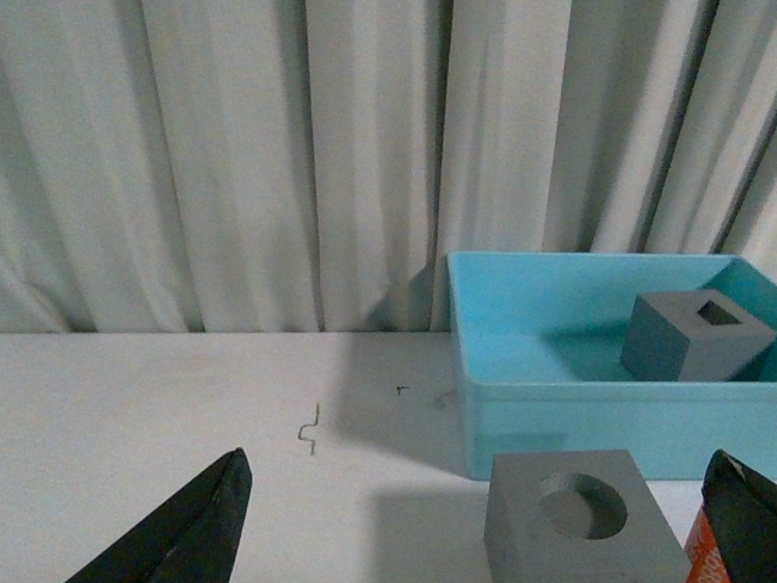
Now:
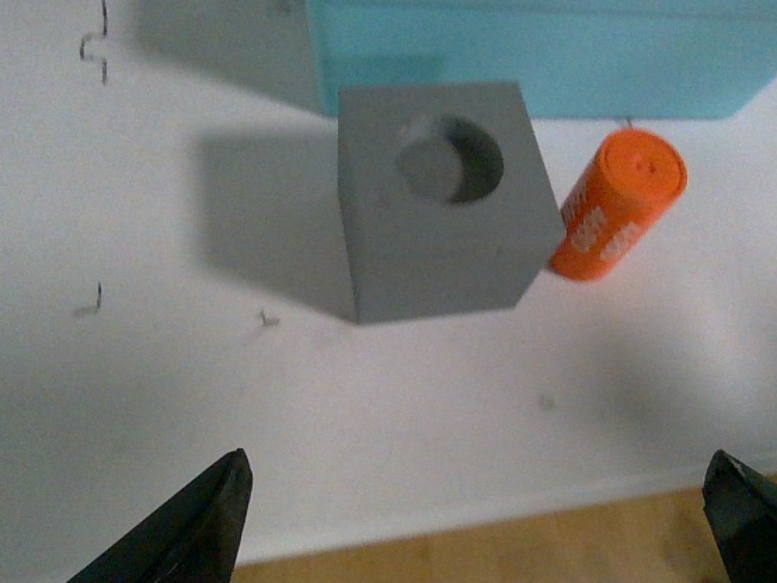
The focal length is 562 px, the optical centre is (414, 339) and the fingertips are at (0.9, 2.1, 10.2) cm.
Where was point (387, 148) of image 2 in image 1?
[532, 496]
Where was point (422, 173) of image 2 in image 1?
[561, 515]
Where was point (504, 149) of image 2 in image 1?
[625, 497]
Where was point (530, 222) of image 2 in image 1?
[659, 555]
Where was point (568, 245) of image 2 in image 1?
out of view
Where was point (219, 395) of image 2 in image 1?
out of view
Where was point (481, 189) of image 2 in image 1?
[611, 529]
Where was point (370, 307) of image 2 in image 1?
out of view
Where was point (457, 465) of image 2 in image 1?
out of view
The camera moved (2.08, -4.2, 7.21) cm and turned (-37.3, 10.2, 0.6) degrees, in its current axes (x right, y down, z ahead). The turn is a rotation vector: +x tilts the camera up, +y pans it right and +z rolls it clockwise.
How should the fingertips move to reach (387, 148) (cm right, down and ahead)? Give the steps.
Same point in image 1: (532, 496)
Lens distortion: small
Corrected for the turn = (532, 496) rotated by (37.3, -10.2, -0.6) degrees = (429, 114)
Shift in x = 429 - 387 = 42 px
Pixels from centre = 429 - 414 = 15 px
Depth = (focal length * move right - pixels from centre * move ahead) / shift = (562 * 2.08 - 15 * 7.21) / 42 = (1168.96 - 108.15) / 42 = 1060.81 / 42 = 25.3 cm
Right of the camera = (x - centre x) * depth / focal length = (387 - 414) * 25.3 / 562 = -1.2 cm
Down from the camera = (y - centre y) * depth / focal length = (148 - 339) * 25.3 / 562 = -8.6 cm
From the fingertips = (right, down, depth) - fingertips = (-1.2, -8.6, 25.3) - (0.9, 2.1, 10.2) = (-2.1, -10.7, 15.1) cm
Is that point where the fingertips would close? no
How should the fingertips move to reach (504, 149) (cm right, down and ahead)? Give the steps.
Same point in image 1: (625, 497)
Lens distortion: small, but the parallax is too slight for a reliable depth
Depth ~ 25.7 cm
Right of the camera = (x - centre x) * depth / focal length = (504 - 414) * 25.7 / 562 = 4.1 cm
Down from the camera = (y - centre y) * depth / focal length = (149 - 339) * 25.7 / 562 = -8.7 cm
From the fingertips = (right, down, depth) - fingertips = (4.1, -8.7, 25.7) - (0.9, 2.1, 10.2) = (3.2, -10.8, 15.5) cm
Is that point where the fingertips would close? no
